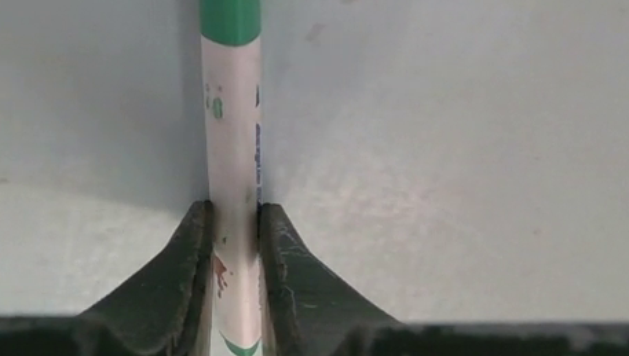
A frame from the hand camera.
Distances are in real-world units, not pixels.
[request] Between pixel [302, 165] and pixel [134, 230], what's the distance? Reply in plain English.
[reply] About 4.6 centimeters, straight-line.
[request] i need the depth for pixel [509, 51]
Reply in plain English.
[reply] That's 14.6 centimeters.
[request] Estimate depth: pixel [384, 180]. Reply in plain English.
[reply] Depth: 15.9 centimeters.
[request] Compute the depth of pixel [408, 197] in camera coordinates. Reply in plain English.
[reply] Approximately 16.4 centimeters.
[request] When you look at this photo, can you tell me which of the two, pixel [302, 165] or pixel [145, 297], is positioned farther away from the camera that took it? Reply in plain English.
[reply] Pixel [302, 165] is more distant.
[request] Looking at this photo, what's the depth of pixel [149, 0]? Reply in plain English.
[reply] Close to 11.8 centimeters.
